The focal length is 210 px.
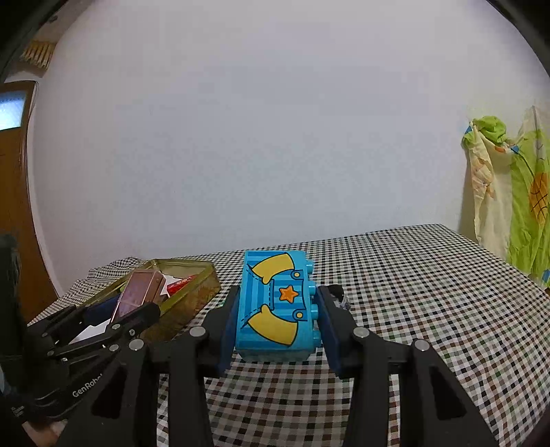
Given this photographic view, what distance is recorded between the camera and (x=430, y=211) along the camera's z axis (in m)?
0.44

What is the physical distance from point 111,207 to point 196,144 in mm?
375

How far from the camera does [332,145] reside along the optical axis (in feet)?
1.33

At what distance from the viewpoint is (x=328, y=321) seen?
0.280 ft

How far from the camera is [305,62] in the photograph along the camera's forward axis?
337 mm

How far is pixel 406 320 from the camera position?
20.1cm

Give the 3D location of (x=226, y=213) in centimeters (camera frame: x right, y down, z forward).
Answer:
(-11.9, -5.3, 49.6)

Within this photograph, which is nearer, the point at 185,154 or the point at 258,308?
the point at 258,308

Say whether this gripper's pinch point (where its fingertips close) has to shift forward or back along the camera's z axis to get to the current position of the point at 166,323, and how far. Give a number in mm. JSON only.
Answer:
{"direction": "forward", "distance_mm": 95}

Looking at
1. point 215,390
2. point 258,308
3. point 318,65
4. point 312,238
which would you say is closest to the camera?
point 258,308

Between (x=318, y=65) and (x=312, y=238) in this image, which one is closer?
(x=318, y=65)

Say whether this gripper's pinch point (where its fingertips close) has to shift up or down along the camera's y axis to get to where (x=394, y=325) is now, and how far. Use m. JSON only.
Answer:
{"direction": "down", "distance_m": 0.067}

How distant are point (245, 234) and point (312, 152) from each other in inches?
9.62

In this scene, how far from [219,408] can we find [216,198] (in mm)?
431

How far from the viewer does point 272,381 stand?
17.0 cm

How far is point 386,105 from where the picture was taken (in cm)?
36.6

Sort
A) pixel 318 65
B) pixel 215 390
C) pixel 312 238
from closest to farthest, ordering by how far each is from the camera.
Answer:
pixel 215 390
pixel 318 65
pixel 312 238

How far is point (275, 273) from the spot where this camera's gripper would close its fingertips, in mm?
19

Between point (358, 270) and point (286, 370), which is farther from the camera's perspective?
point (358, 270)

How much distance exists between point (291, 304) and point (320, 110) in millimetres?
412

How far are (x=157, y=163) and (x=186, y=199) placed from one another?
13.4 centimetres

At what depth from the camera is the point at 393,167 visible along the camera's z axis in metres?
0.42

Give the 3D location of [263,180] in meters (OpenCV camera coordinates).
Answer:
(-0.027, -0.121, 0.455)

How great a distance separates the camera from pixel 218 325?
81mm

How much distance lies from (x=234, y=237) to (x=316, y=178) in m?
0.24

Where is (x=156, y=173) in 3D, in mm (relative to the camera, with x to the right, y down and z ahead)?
(-319, -165, 483)

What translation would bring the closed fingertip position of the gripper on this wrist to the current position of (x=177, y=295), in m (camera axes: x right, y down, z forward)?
(-0.132, 0.043, 0.122)
